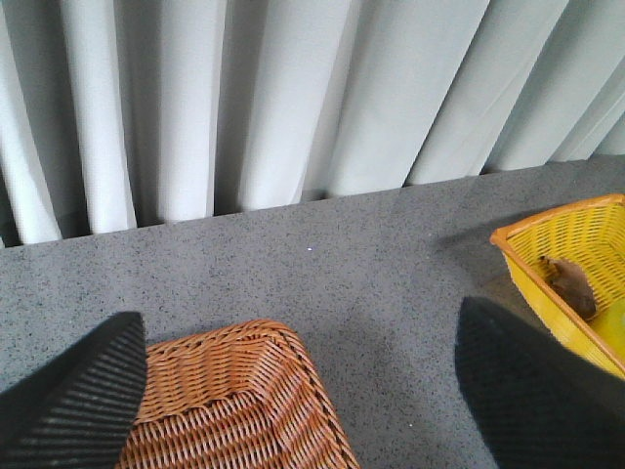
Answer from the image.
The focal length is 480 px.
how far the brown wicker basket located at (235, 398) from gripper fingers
Distance is 13.7 inches.
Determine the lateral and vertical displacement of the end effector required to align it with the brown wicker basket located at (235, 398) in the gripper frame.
The gripper should go 2.5 inches to the left and 9.2 inches down.
